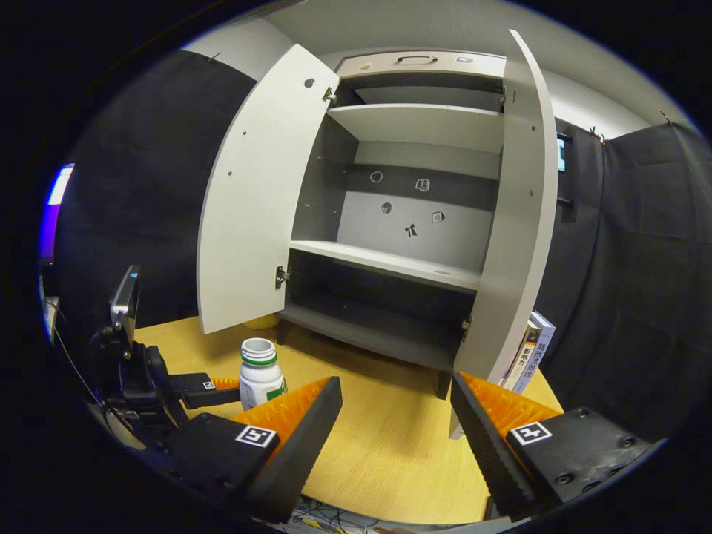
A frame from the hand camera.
| distance camera to point (403, 167) (centimeters) | 69.0 |
| depth at point (487, 342) (centimeters) | 27.1 |
| depth of point (396, 402) (centimeters) | 49.9 |
| point (231, 211) camera range (centimeters) | 40.3 |
| farther object (point (544, 366) | point (228, 350)) | point (544, 366) |
| point (331, 300) range from camera (centimeters) | 78.6 |
